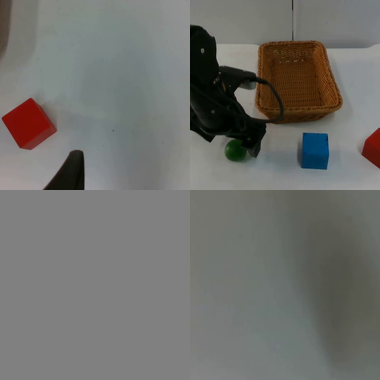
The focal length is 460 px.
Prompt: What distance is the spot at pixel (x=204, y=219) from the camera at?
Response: 145 mm

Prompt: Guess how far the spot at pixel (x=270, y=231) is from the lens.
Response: 144 mm

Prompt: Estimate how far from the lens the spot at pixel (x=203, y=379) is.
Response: 153 mm

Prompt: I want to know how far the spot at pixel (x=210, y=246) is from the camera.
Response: 146 mm

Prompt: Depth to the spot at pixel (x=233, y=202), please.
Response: 144 mm

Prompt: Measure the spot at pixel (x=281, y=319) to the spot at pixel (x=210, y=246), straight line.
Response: 32 mm

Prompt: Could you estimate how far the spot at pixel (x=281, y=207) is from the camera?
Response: 143 mm

